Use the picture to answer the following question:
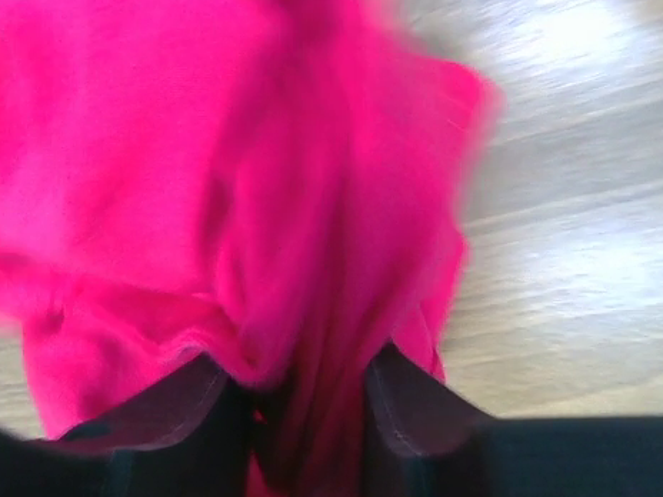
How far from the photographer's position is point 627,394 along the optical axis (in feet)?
0.65

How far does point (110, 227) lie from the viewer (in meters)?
0.14

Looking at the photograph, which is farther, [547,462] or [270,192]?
[270,192]

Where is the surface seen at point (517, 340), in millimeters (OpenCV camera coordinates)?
(66, 33, 200)

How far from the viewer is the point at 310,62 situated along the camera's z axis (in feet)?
0.49

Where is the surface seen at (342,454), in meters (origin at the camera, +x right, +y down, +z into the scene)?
(0.002, 0.043, 0.118)

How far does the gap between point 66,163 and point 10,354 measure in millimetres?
142

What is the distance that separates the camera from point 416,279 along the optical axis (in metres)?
0.14

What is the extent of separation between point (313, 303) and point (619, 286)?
12.0 centimetres

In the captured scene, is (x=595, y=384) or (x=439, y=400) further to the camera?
(x=595, y=384)

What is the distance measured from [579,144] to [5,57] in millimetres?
170

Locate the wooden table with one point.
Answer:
(582, 34)

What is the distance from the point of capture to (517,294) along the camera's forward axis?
7.68 inches

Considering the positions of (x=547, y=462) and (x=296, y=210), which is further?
(x=296, y=210)

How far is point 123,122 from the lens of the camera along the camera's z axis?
0.14m

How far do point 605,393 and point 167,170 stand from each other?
6.58 inches

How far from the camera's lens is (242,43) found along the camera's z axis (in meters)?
0.14

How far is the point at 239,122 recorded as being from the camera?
135 millimetres
